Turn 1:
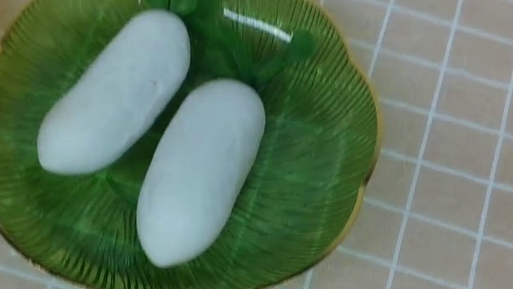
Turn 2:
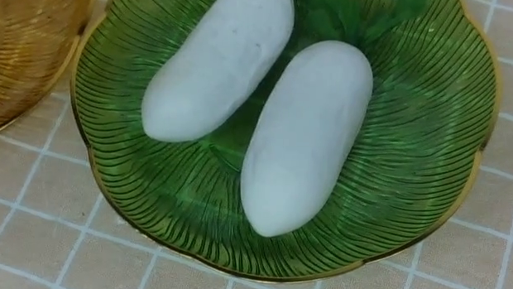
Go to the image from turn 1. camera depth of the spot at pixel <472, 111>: 528 mm
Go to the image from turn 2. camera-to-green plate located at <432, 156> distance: 456 mm
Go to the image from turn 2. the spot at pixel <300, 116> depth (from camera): 426 mm
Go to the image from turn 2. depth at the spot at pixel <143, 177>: 456 mm
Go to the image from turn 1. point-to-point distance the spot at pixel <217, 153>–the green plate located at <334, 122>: 97 mm
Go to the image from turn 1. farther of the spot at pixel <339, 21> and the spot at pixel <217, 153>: the spot at pixel <339, 21>
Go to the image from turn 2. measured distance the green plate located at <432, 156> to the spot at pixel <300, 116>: 90 mm
